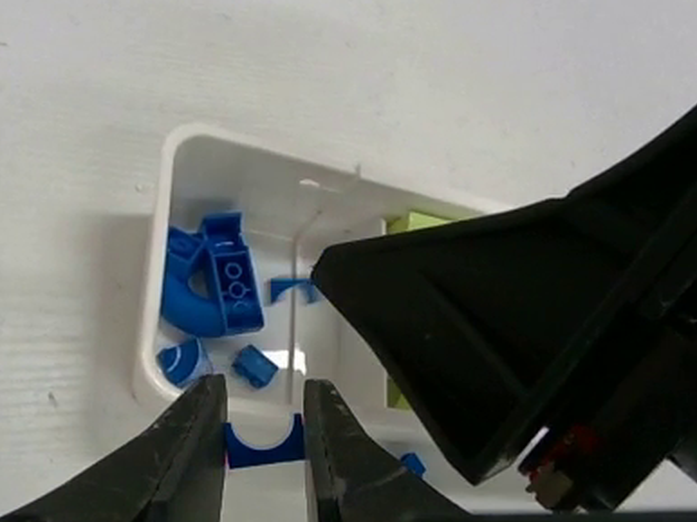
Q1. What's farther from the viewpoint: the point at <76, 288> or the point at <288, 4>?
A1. The point at <288, 4>.

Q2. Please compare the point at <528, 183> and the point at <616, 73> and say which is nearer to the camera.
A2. The point at <528, 183>.

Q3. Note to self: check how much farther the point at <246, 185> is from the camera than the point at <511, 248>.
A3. Roughly 105 mm.

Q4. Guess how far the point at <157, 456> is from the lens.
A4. Roughly 95 mm.

